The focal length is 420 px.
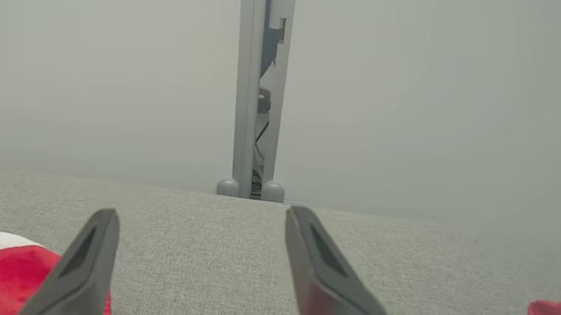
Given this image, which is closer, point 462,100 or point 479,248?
point 479,248

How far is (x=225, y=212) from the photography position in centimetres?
38.2

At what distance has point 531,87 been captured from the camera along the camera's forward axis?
615 millimetres

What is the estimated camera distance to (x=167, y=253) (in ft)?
1.001

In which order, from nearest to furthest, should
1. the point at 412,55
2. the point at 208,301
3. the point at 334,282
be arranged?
the point at 334,282, the point at 208,301, the point at 412,55

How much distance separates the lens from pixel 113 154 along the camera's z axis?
2.209 ft

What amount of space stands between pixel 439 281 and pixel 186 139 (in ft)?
1.479

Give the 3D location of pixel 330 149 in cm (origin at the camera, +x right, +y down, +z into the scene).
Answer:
(7.4, -1.2, 66.7)

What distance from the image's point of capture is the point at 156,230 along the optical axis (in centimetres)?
33.7

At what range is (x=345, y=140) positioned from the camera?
659 mm

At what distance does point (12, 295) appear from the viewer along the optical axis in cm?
19.5

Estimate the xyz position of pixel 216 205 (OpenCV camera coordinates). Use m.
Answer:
(-0.061, 0.046, 0.395)

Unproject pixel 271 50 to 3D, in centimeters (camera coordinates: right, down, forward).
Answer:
(-1.6, -15.5, 62.3)

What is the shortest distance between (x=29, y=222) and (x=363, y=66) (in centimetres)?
47.8

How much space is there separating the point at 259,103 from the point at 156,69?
16.8cm

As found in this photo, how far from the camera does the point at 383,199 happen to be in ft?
2.259

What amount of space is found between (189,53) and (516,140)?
0.474 meters

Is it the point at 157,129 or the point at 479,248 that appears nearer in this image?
the point at 479,248

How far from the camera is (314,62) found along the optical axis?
625mm

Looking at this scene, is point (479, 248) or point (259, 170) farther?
point (259, 170)

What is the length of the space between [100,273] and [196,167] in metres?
0.605

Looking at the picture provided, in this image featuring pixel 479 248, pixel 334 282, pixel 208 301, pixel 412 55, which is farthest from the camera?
pixel 412 55

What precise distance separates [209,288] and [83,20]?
51.2 cm
